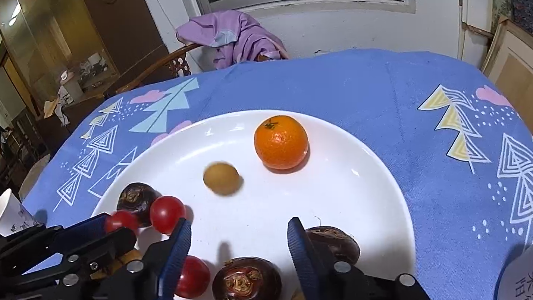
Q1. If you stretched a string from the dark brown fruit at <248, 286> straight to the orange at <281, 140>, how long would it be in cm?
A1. The distance is about 11.0 cm.

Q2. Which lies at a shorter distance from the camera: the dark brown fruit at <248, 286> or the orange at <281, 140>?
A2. The dark brown fruit is nearer.

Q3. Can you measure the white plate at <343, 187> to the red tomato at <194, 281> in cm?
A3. Somewhere around 12.6 cm.

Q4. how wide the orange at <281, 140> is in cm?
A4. Best guess: 4.4 cm.

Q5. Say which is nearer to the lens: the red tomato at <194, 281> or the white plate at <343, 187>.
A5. The red tomato is the nearer one.

